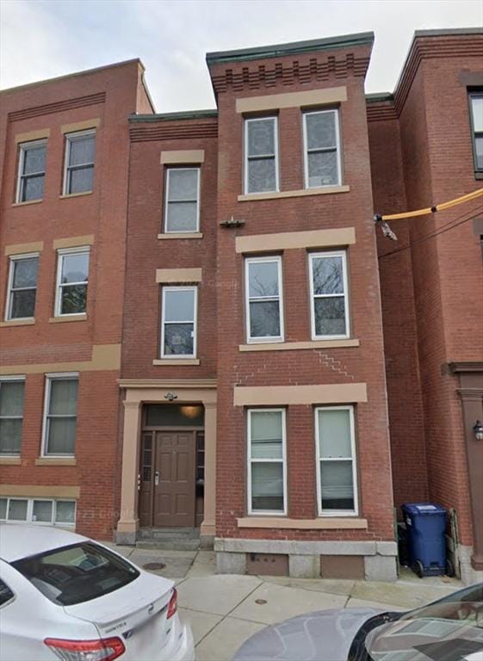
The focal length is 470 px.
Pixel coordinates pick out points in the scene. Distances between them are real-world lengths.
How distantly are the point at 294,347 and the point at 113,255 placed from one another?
5.34 metres

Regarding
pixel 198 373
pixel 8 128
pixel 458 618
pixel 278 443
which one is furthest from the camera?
pixel 8 128

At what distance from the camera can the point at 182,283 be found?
445 inches

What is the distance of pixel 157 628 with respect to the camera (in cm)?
381

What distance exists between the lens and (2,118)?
13.3m

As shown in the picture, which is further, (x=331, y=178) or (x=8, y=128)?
(x=8, y=128)

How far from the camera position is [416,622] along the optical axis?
10.4 feet

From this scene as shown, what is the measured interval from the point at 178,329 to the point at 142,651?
8.04 meters

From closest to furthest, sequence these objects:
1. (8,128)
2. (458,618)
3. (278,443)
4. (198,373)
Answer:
(458,618) < (278,443) < (198,373) < (8,128)

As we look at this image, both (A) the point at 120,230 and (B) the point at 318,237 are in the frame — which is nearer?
(B) the point at 318,237

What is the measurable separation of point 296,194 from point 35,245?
277 inches

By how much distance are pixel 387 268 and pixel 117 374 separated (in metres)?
6.68

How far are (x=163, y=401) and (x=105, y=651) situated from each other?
751 centimetres

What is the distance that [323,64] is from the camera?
9.97m

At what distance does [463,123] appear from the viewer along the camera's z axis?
9.26 meters

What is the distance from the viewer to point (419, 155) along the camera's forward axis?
980 cm

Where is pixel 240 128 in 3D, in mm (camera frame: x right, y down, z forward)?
(-19, -4432, 10234)

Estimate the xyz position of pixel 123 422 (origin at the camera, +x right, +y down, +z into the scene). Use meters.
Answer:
(-2.70, 2.10, 10.69)

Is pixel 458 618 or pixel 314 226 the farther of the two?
pixel 314 226

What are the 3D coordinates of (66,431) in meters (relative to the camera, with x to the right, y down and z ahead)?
(-4.21, 2.44, 11.23)

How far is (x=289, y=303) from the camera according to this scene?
30.7 ft

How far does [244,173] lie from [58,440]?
7.61 metres

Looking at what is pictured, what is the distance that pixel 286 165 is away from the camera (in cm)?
991
